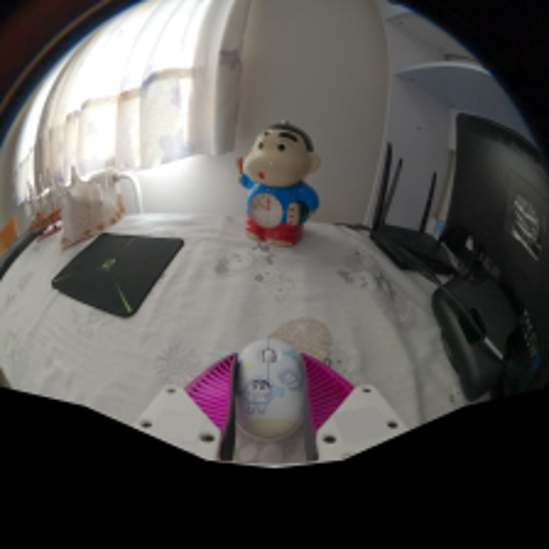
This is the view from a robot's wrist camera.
(1) Depth estimate for point [454, 268], please. Answer in a sentence.
Solution: The depth is 0.360 m.
(2) Range to point [422, 359]? Tell me briefly.
Solution: Around 0.218 m.
(3) Need the farther of point [273, 295] and point [241, 148] from the camera. Answer in a sentence.
Solution: Point [241, 148] is more distant.
(4) Find the distance between point [246, 300] and the camera. Tell me briefly.
Solution: 0.280 m from the camera.
(5) Give me the depth of point [180, 295]. Tell me briefly.
Solution: 0.274 m or so.
